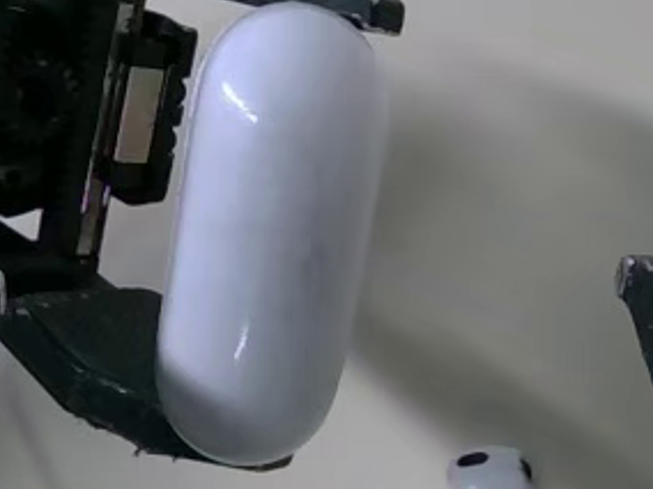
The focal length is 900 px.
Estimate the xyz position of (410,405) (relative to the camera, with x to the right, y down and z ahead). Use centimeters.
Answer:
(2.0, 3.9, 22.0)

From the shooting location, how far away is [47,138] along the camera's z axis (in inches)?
6.39

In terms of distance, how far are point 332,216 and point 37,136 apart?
8.5 cm

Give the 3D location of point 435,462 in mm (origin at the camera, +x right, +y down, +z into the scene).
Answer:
(25, 50, 211)

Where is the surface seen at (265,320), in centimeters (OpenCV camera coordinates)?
(-0.7, 0.8, 9.6)

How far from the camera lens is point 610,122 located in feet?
0.703

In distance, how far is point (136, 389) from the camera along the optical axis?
0.114 m

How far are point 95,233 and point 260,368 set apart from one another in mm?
86

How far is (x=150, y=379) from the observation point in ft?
0.391

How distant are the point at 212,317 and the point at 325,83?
0.091ft

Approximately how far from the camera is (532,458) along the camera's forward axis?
0.196m

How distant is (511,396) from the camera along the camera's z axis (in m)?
0.204

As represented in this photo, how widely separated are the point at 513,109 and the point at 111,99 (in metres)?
0.112

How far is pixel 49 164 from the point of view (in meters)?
0.166

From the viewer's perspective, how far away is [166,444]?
0.108m

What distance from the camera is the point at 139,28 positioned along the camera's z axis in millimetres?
163

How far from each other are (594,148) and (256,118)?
0.140 m

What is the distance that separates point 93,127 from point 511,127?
0.370ft
